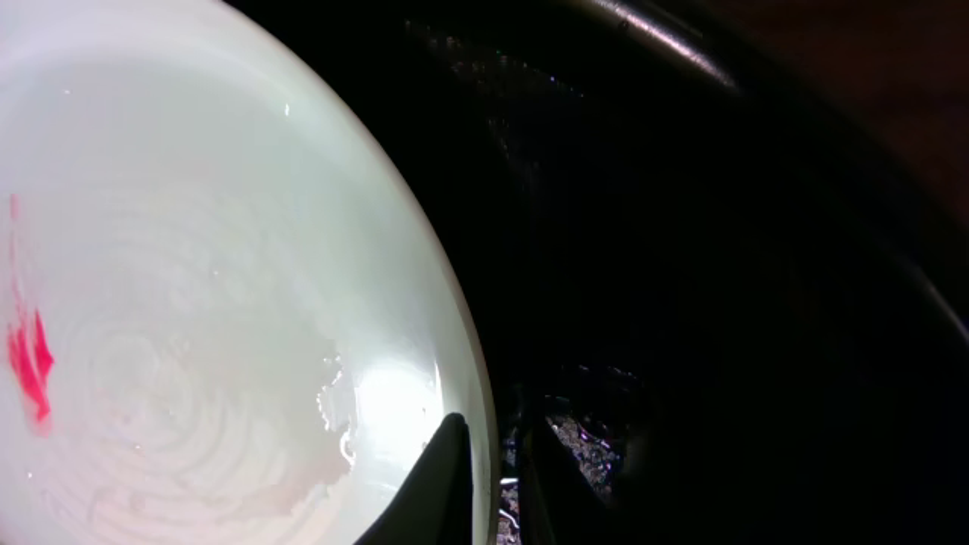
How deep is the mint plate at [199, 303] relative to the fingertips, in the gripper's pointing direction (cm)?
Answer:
3.4 cm
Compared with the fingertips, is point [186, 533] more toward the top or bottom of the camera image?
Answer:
bottom
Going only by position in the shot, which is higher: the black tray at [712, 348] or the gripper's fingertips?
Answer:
the black tray at [712, 348]
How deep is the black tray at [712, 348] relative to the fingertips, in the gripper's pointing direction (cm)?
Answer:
0.9 cm
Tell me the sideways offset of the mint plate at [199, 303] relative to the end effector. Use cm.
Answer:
left: 6.9 cm
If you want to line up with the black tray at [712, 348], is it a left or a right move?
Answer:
right
